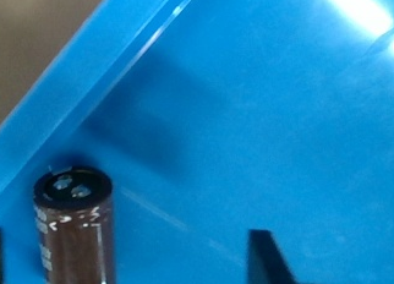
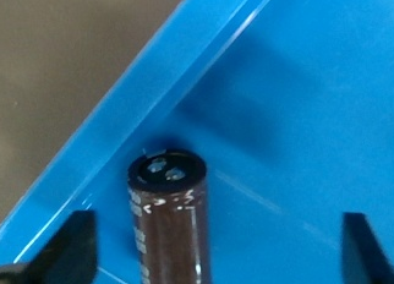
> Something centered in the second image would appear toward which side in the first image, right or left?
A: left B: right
A: left
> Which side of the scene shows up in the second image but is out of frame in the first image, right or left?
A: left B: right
A: left
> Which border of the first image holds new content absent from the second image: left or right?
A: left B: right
B: right
